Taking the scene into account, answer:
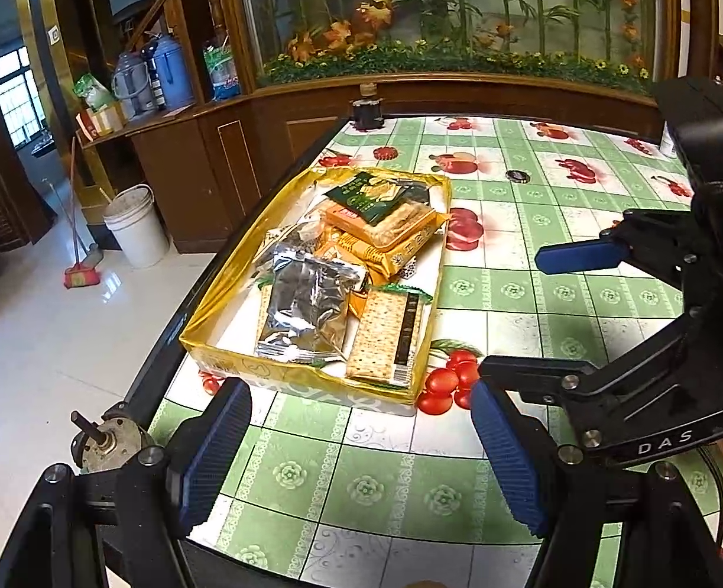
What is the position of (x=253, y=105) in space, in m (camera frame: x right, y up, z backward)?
(-0.456, 0.794, -1.349)

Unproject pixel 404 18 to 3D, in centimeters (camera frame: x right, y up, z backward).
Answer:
(16.4, 103.5, -108.2)

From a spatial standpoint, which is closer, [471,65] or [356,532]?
[356,532]

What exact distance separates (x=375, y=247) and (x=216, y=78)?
1.459 metres

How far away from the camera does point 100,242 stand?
196.6 centimetres

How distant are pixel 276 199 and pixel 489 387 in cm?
34.1

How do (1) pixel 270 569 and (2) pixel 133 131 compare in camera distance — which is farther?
(2) pixel 133 131

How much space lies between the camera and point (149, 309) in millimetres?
1511

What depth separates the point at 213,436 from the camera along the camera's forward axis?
0.284 feet

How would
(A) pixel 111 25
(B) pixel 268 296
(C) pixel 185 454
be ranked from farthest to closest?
(A) pixel 111 25 → (B) pixel 268 296 → (C) pixel 185 454

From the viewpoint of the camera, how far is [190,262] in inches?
68.35

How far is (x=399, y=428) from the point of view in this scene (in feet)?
0.777

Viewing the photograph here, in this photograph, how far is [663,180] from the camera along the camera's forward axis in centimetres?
45.5

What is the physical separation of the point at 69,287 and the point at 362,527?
2.409 m

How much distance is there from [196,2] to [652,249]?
1.796m

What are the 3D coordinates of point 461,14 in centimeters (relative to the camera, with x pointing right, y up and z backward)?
(38.3, 105.3, -104.3)

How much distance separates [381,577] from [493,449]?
136 mm

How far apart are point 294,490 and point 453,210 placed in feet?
1.149

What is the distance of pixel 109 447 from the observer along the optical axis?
0.177 metres

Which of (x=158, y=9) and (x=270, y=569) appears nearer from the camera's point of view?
(x=270, y=569)

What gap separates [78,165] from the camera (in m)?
1.575

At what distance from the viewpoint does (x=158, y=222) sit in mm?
1723

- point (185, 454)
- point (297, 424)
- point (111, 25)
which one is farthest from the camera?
point (111, 25)
